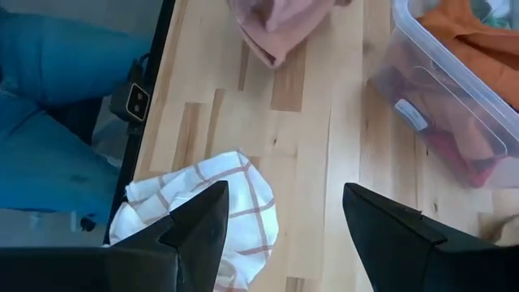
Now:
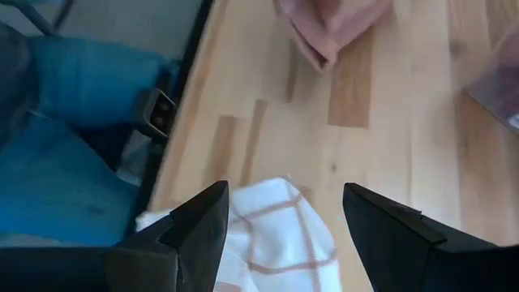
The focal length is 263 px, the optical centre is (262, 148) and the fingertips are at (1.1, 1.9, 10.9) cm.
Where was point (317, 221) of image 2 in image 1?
[261, 180]
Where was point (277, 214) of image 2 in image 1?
[231, 176]
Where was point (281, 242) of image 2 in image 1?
[234, 195]
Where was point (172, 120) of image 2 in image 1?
[147, 108]
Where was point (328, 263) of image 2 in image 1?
[269, 207]
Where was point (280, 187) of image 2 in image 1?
[234, 158]
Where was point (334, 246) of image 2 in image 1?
[273, 196]
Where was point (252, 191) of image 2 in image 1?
[213, 161]
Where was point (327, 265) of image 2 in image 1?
[267, 209]
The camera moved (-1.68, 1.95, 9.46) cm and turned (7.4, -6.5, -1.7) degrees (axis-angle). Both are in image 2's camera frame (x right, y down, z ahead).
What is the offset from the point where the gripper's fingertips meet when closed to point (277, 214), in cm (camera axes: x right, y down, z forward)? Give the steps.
Same point in image 1: (231, 176)
Lens distortion: small
With the camera's turn undone = (231, 176) rotated by (-7.4, 6.5, 1.7) degrees = (259, 210)
Shift in x = 259 - 277 = -18 px
Pixels from centre = 259 - 262 = -3 px
Depth = (focal length * move right - pixels from centre * move ahead) / shift = (263 * (-1.68) - (-3) * 9.46) / (-18) = (-441.84 - (-28.38)) / (-18) = -413.46 / (-18) = 23.0 cm
Right of the camera = (x - centre x) * depth / focal length = (277 - 262) * 23.0 / 263 = 1.3 cm
Down from the camera = (y - centre y) * depth / focal length = (214 - 148) * 23.0 / 263 = 5.8 cm
From the fingertips = (right, down, depth) - fingertips = (1.3, 5.8, 23.0) - (1.1, 1.9, 10.9) = (0.2, 3.9, 12.1) cm
Between the fingers? no
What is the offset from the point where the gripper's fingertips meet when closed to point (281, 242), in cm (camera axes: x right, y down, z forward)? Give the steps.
Same point in image 1: (234, 195)
Lens distortion: small, but the point shifts too little to triangulate reliably
Estimated depth ≈ 23.1 cm
Right of the camera = (x - centre x) * depth / focal length = (281 - 262) * 23.1 / 263 = 1.7 cm
Down from the camera = (y - centre y) * depth / focal length = (242 - 148) * 23.1 / 263 = 8.3 cm
From the fingertips = (right, down, depth) - fingertips = (1.7, 8.3, 23.1) - (1.1, 1.9, 10.9) = (0.6, 6.4, 12.2) cm
Between the fingers? no
